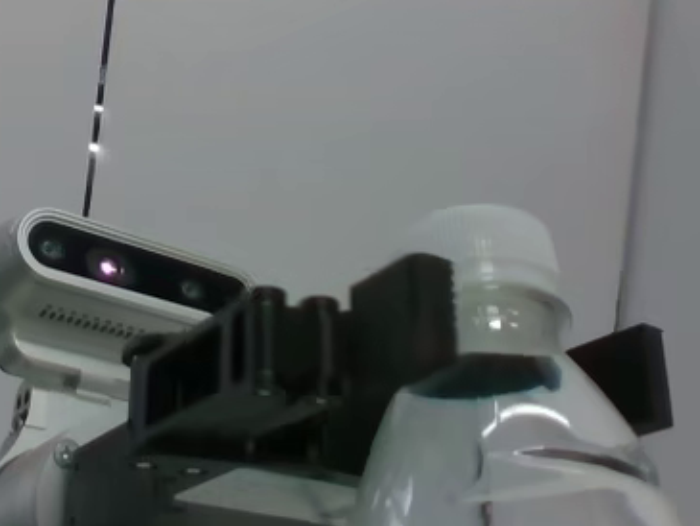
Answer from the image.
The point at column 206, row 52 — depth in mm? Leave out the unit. 817
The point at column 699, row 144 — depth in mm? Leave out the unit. 834
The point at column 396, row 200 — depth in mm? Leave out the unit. 847
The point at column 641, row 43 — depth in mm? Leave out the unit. 899
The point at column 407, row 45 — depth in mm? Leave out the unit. 850
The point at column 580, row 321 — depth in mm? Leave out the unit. 878
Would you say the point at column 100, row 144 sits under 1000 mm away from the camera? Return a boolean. True
